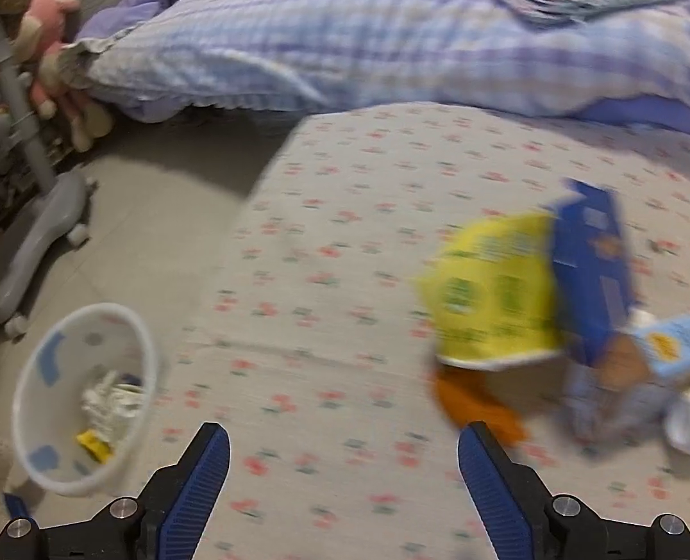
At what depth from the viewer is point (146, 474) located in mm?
220

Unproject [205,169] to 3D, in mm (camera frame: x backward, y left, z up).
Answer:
(-1022, 382, 313)

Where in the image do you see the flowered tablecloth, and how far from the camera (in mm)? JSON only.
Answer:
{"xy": [342, 516], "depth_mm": 179}

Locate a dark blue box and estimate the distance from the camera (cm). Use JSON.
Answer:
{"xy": [593, 260], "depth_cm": 15.7}

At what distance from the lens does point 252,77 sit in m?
0.608

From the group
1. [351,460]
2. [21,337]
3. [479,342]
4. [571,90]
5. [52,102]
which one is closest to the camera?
[479,342]

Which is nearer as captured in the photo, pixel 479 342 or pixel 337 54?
pixel 479 342

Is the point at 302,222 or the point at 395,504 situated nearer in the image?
the point at 395,504

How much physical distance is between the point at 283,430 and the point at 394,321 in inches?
3.74

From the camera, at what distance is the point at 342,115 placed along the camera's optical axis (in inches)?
17.03

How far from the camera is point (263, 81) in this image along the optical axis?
60.0 centimetres

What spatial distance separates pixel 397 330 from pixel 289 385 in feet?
0.244

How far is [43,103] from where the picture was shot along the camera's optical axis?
1074 mm

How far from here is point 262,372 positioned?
0.800 ft

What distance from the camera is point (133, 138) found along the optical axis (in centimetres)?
132.1

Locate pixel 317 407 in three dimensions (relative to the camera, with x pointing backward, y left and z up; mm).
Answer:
(-220, 16, -74)

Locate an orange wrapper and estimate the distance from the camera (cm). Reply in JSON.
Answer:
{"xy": [478, 407], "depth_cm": 18.3}

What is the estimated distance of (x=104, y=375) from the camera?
39.1 cm

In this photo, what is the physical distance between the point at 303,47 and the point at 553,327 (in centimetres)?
54.4

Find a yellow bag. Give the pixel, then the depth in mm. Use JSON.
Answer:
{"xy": [496, 291], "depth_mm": 175}

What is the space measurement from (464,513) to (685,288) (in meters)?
0.230

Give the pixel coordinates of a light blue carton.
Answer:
[689,349]
